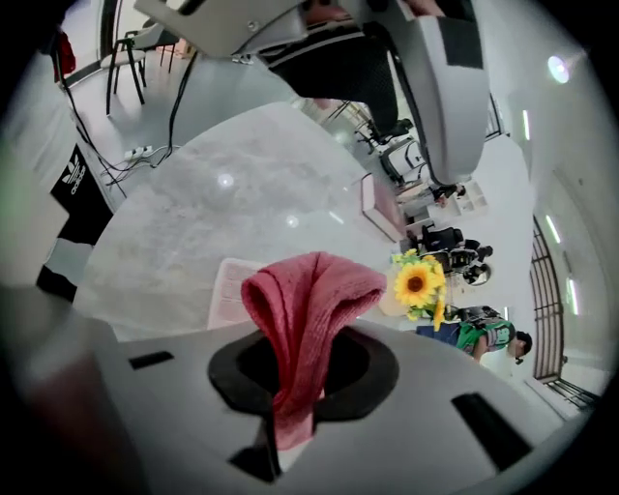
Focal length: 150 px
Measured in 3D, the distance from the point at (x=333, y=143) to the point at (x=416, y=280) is 0.46 meters.
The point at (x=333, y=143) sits 0.42 meters from the camera.
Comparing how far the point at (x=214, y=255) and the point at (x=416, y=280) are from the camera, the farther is the point at (x=416, y=280).
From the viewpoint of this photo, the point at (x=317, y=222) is 0.28 meters away.
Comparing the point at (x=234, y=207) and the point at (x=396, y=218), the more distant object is the point at (x=396, y=218).
